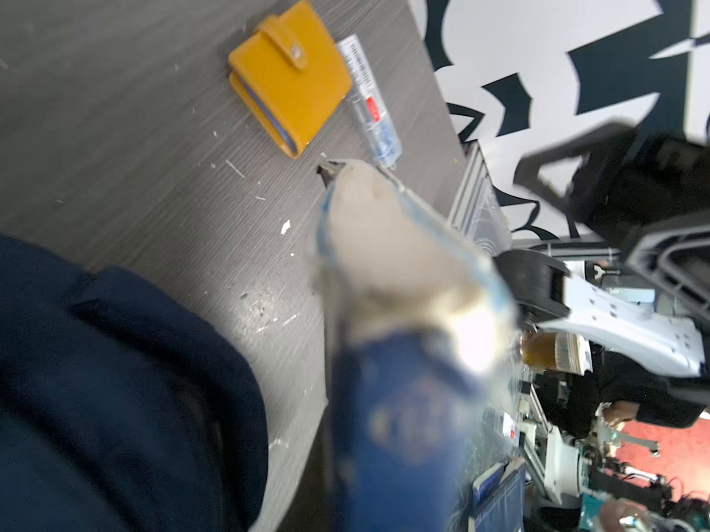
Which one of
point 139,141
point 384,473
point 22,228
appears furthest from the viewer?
point 139,141

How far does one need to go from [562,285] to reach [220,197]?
353 mm

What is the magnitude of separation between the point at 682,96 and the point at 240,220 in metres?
0.623

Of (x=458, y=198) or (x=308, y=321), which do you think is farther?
(x=458, y=198)

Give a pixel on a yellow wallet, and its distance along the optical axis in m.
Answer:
(292, 78), 0.230 m

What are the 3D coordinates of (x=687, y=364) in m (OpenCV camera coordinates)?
(0.375, 0.104, 0.340)

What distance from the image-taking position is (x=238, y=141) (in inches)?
8.56

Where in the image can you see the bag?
(57, 369)

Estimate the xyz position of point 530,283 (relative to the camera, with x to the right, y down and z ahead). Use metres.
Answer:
(0.190, 0.017, 0.325)

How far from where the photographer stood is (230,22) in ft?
0.697

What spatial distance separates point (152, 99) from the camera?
176mm

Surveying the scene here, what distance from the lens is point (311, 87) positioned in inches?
9.61

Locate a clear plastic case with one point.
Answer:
(370, 101)

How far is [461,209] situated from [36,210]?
51.6 centimetres

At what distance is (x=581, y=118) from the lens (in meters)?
0.491

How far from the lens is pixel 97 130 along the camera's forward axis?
0.515ft

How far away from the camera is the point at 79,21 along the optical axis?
15.1 centimetres

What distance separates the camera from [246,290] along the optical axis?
0.724 ft

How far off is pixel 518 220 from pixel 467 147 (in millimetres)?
220

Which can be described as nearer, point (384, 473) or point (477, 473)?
point (384, 473)
